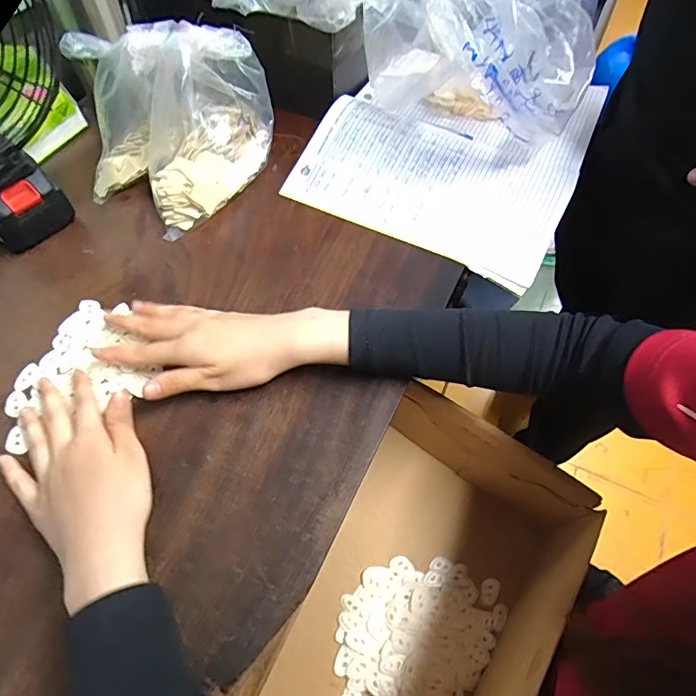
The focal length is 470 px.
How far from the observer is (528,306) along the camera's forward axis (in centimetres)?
149.4

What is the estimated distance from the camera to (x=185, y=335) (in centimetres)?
37.7

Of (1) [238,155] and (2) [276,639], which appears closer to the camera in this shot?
(2) [276,639]

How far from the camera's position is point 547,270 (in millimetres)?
1413

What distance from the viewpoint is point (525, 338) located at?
1.180ft

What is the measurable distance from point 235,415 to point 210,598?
134mm

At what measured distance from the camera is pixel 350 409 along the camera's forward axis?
39.3 centimetres

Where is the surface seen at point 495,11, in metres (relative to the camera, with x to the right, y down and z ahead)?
(0.125, -0.286, 0.393)

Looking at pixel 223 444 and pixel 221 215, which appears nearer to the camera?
pixel 223 444

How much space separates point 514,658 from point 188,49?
0.634 meters

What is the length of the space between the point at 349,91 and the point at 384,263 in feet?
0.927

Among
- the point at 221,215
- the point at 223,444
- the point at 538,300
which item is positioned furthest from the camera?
the point at 538,300

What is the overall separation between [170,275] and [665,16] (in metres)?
0.564

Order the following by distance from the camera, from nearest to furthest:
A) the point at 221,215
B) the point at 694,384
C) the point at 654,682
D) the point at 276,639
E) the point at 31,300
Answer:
1. the point at 654,682
2. the point at 694,384
3. the point at 276,639
4. the point at 31,300
5. the point at 221,215

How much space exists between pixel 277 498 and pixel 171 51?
422 millimetres

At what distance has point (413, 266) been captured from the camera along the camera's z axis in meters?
0.476

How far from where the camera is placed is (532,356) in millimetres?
359

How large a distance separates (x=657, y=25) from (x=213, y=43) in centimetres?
46.0

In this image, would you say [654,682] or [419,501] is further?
[419,501]

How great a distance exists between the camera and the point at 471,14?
1.318 feet

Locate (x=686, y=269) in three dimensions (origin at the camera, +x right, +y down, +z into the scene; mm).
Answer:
(379, -88, 525)

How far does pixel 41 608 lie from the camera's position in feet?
1.045

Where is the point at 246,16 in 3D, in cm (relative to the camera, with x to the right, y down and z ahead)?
(-11.7, -38.2, 52.9)
